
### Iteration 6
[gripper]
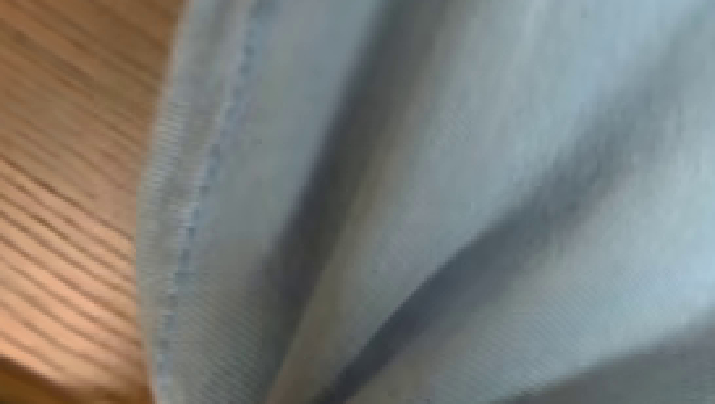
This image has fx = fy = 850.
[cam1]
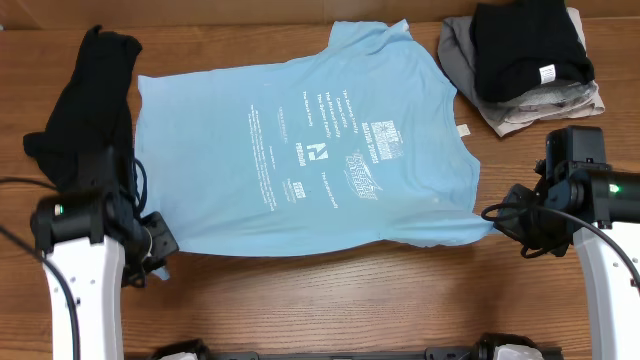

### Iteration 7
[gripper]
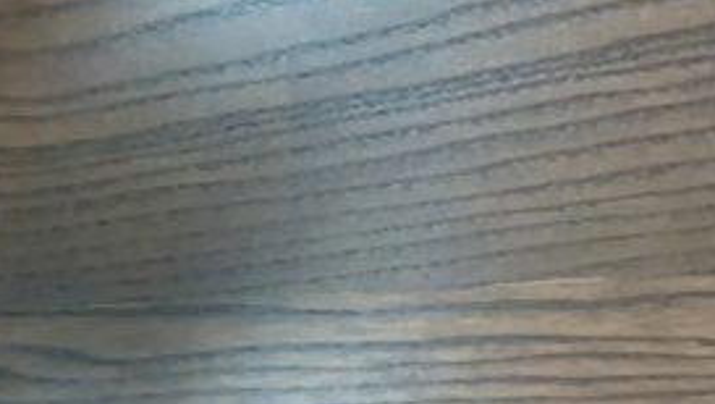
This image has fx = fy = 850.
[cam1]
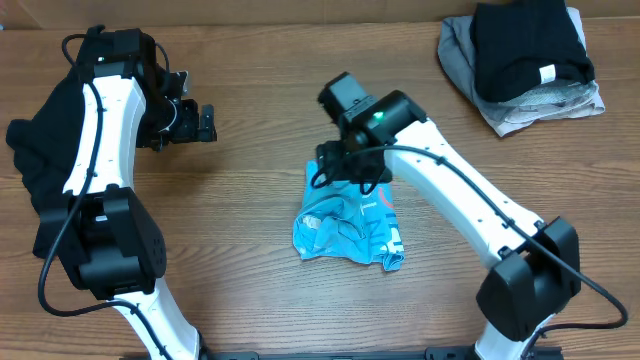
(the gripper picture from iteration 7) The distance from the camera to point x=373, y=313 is 21.5 cm.

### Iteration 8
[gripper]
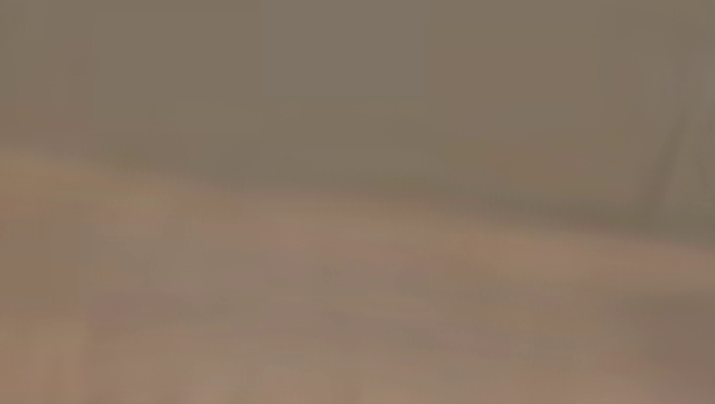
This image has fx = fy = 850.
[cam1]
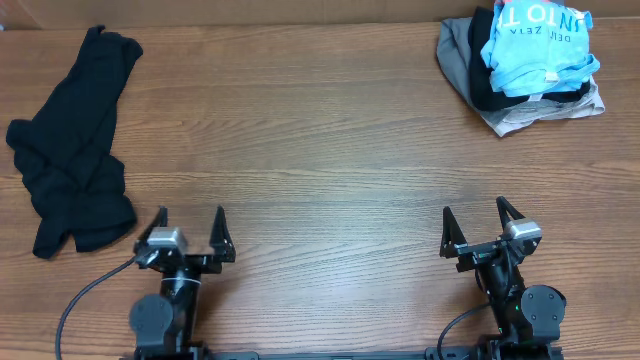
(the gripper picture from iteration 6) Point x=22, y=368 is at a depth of 27.8 cm.
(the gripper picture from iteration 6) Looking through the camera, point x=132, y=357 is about 27.8 cm away.
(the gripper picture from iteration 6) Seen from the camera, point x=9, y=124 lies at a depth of 25.2 cm.
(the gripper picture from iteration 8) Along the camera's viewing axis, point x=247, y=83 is 60.6 cm out.
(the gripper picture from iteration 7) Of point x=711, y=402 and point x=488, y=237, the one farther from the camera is point x=711, y=402.
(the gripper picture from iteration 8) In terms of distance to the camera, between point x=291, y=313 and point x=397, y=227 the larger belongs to point x=397, y=227.
